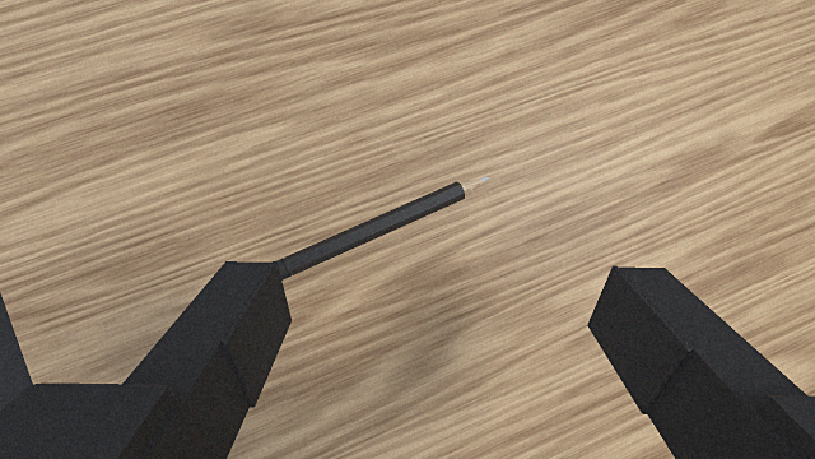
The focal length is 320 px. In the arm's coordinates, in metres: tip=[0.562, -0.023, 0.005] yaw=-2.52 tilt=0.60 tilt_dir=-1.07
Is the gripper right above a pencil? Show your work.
Pencil: pixel (376, 227)
Going straight down, the gripper lands at: (420, 277)
Offset right in the image ~ -0.021 m
Offset up in the image ~ 0.022 m
Image right, in the arm's axes = (cos(yaw), sin(yaw)) = (cos(-2.52), sin(-2.52)) = (-0.813, -0.582)
Image up, in the arm's axes = (-sin(yaw), cos(yaw)) = (0.582, -0.813)
Move = offset right * image right + offset up * image up = -0.021 * (-0.813, -0.582) + 0.022 * (0.582, -0.813) = (0.030, -0.006) m
Goal = tip + move = (0.562, -0.023) + (0.030, -0.006) = (0.592, -0.029) m
Length of the move = sqrt(0.030**2 + (-0.006)**2) = 0.031 m
Lined up (within 0.02 m)? 0.031 >= 0.02, so no
